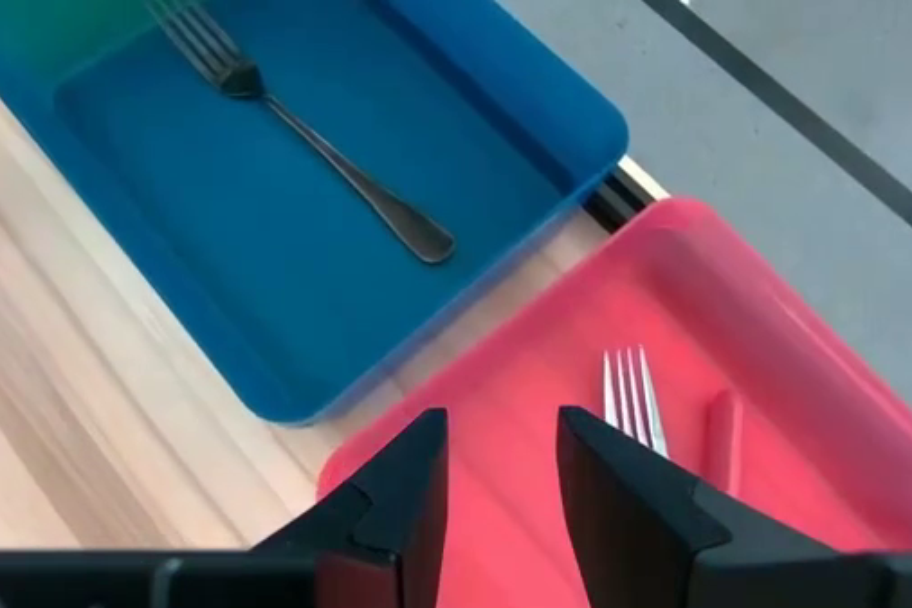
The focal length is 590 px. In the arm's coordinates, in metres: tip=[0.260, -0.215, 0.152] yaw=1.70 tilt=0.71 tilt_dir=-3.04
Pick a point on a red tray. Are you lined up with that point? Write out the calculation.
Red tray: at (788, 424)
Where the gripper would land, going straight down: (470, 493)
Gap right in the picture ≈ 0.141 m
Gap up in the picture ≈ 0.029 m
Picture right, in the arm's axes = (cos(yaw), sin(yaw)) = (cos(1.70), sin(1.70)) = (-0.129, 0.992)
Picture up, in the arm's axes = (-sin(yaw), cos(yaw)) = (-0.992, -0.129)
Move = gap right * picture right + gap up * picture up = 0.141 * (-0.129, 0.992) + 0.029 * (-0.992, -0.129) = (-0.047, 0.136) m
New position = tip + move = (0.260, -0.215) + (-0.047, 0.136) = (0.213, -0.079) m
Length of the move = sqrt((-0.047)^2 + 0.136^2) = 0.144 m
Lined up (within 0.02 m)? 0.144 >= 0.02, so no
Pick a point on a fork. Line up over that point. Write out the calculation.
Fork: at (191, 27)
Where the gripper would land, going straight down: (470, 493)
Gap right in the picture ≈ -0.151 m
Gap up in the picture ≈ 0.238 m
Picture right, in the arm's axes = (cos(yaw), sin(yaw)) = (cos(1.70), sin(1.70)) = (-0.129, 0.992)
Picture up, in the arm's axes = (-sin(yaw), cos(yaw)) = (-0.992, -0.129)
Move = gap right * picture right + gap up * picture up = -0.151 * (-0.129, 0.992) + 0.238 * (-0.992, -0.129) = (-0.217, -0.180) m
New position = tip + move = (0.260, -0.215) + (-0.217, -0.180) = (0.043, -0.395) m
Length of the move = sqrt((-0.217)^2 + (-0.180)^2) = 0.282 m
Lined up to begin with (within 0.02 m)? 0.282 >= 0.02, so no
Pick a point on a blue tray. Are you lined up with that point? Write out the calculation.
Blue tray: at (424, 80)
Where the gripper would land, going straight down: (470, 493)
Gap right in the picture ≈ -0.025 m
Gap up in the picture ≈ 0.211 m
Picture right, in the arm's axes = (cos(yaw), sin(yaw)) = (cos(1.70), sin(1.70)) = (-0.129, 0.992)
Picture up, in the arm's axes = (-sin(yaw), cos(yaw)) = (-0.992, -0.129)
Move = gap right * picture right + gap up * picture up = -0.025 * (-0.129, 0.992) + 0.211 * (-0.992, -0.129) = (-0.206, -0.052) m
New position = tip + move = (0.260, -0.215) + (-0.206, -0.052) = (0.054, -0.267) m
Length of the move = sqrt((-0.206)^2 + (-0.052)^2) = 0.212 m
Lined up (within 0.02 m)? 0.212 >= 0.02, so no
